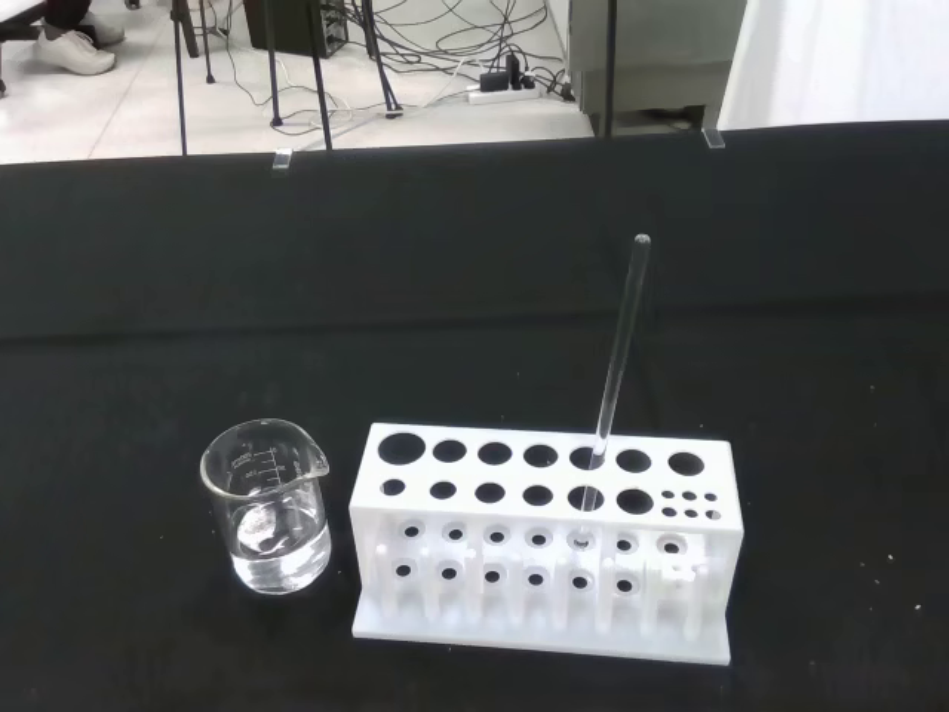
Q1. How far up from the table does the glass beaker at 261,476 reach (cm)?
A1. 9.6cm.

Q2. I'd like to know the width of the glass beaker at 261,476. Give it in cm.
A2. 6.2cm.

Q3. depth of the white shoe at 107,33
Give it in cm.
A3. 319.6cm.

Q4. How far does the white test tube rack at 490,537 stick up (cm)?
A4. 8.9cm.

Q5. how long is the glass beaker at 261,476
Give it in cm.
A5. 11.3cm.

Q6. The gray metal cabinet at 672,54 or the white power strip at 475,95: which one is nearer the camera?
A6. The gray metal cabinet.

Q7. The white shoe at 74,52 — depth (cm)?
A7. 303.1cm.

